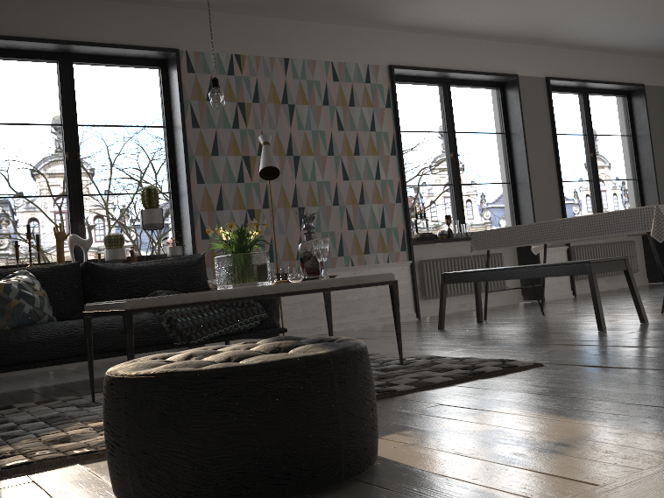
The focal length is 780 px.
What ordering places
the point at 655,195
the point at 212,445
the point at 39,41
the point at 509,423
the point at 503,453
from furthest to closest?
the point at 655,195 → the point at 39,41 → the point at 509,423 → the point at 503,453 → the point at 212,445

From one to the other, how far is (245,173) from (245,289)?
11.3 feet

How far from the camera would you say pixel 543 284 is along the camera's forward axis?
715 cm

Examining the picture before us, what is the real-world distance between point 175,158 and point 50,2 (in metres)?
1.61

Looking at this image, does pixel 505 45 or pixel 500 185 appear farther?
pixel 500 185

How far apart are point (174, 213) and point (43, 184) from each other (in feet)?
104

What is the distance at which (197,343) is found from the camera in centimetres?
484

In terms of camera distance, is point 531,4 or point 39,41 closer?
point 39,41

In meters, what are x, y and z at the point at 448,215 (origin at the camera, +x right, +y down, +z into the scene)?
(1.25, -0.36, 8.25)

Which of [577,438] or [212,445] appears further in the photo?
[577,438]

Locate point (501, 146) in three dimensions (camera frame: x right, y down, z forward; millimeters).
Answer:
(2017, -1220, 9146)

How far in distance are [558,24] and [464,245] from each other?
262cm

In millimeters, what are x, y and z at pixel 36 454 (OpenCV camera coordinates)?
(-995, 692, 2657)

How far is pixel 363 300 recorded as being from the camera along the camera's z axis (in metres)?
7.52

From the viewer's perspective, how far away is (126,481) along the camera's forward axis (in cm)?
190

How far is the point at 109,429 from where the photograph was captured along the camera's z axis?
196 centimetres

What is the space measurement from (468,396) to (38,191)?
35726mm

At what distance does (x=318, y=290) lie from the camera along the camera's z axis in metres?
3.85

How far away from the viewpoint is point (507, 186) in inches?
354

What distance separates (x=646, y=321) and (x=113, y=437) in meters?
4.17

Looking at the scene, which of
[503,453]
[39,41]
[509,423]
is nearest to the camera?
[503,453]

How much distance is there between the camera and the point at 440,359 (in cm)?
410

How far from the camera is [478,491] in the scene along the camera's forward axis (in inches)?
70.4
